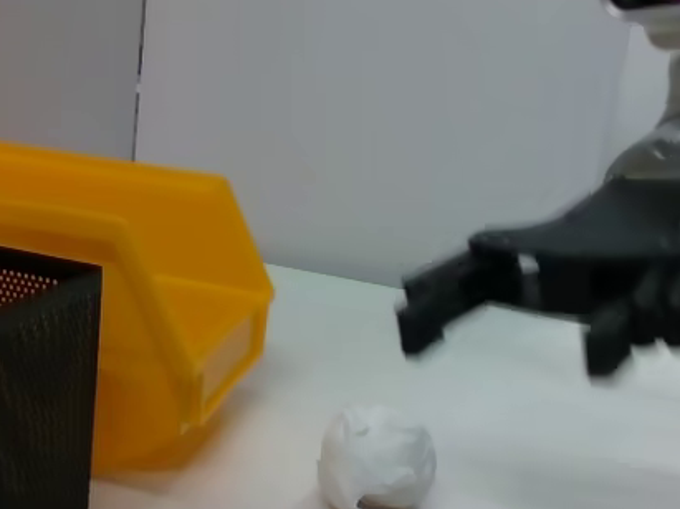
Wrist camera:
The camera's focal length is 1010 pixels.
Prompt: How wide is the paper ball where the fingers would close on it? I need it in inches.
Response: ~2.0 inches.

